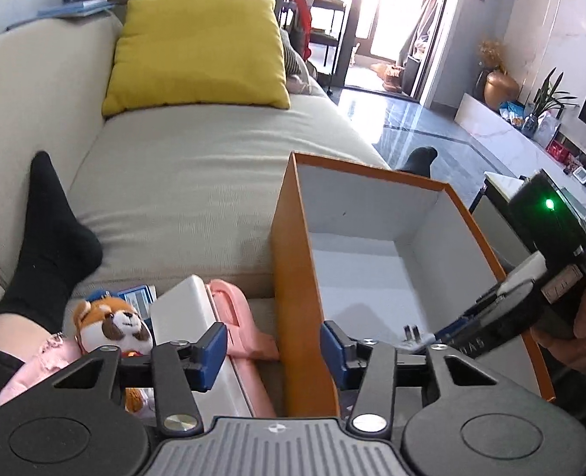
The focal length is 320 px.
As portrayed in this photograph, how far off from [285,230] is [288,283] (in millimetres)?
57

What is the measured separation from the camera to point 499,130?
1.99m

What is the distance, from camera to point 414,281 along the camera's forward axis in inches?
15.73

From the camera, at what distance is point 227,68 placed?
2.190 feet

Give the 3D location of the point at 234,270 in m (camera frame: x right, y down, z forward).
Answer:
(-0.065, 0.036, 0.358)

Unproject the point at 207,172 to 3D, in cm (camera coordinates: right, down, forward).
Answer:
(-12.9, -10.1, 47.6)

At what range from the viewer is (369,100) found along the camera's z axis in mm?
2401

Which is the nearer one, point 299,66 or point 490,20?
point 299,66

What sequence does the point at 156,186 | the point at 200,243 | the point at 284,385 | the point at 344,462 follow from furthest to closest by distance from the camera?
the point at 156,186, the point at 200,243, the point at 284,385, the point at 344,462

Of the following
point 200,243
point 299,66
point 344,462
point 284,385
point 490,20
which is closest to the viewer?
point 344,462

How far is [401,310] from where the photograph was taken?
0.36m

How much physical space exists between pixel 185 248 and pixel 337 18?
2.37 meters

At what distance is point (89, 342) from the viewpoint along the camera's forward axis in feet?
0.69

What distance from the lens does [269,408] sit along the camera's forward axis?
235 millimetres

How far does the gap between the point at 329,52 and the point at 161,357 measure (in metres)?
2.60

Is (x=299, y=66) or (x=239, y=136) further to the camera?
(x=299, y=66)

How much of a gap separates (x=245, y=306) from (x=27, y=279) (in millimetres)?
235

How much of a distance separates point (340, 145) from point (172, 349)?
614mm

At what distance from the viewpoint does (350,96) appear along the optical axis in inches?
93.96

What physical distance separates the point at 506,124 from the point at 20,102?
2.63m

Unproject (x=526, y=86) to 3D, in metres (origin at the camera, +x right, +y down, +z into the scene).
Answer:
(1.853, -1.224, 1.851)

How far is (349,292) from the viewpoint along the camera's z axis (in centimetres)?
36.4

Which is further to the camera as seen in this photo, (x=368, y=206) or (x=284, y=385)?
(x=368, y=206)
